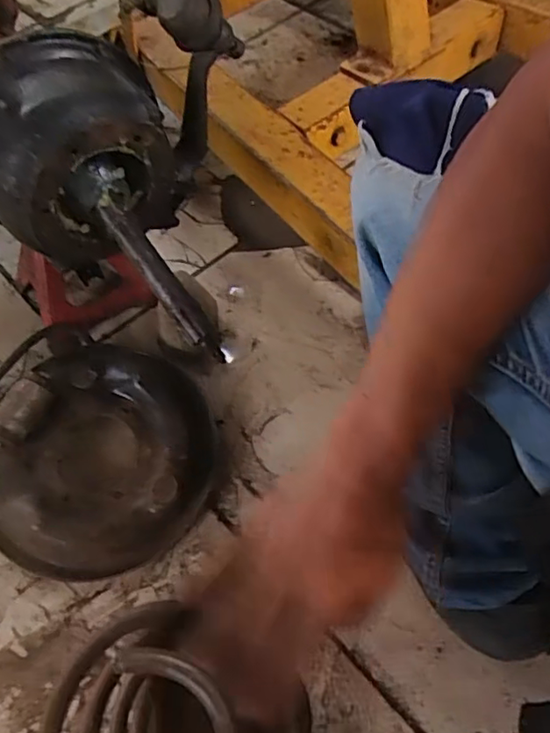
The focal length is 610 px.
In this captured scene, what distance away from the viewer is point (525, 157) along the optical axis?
12.52 inches

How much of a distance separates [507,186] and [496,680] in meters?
0.485

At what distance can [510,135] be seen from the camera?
1.048ft

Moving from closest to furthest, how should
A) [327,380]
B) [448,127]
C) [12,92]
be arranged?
[448,127]
[12,92]
[327,380]

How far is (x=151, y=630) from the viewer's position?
13.74 inches

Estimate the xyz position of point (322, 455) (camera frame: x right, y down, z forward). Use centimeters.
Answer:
(5.6, 10.4, 71.6)

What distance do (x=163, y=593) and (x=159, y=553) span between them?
0.040m

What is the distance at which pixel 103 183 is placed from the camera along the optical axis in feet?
1.725

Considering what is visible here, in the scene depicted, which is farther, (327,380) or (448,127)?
(327,380)

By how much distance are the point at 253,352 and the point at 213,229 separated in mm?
234

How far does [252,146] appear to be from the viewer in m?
0.764

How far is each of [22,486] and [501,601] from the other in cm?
50.0

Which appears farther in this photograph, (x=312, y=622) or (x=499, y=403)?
(x=499, y=403)

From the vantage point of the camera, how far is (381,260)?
1.411 feet

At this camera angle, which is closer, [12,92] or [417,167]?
[417,167]

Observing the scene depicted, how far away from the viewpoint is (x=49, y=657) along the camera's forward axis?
2.015ft

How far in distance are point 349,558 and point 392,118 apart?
0.910 ft

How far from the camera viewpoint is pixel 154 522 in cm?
67.2

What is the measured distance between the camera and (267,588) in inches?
13.93

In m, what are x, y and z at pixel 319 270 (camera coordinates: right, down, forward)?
(0.064, -0.137, 0.861)

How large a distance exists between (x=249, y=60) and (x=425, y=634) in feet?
3.316

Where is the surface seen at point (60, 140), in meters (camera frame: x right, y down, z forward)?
(-0.163, -0.172, 0.458)

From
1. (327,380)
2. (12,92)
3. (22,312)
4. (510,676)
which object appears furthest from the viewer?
(22,312)
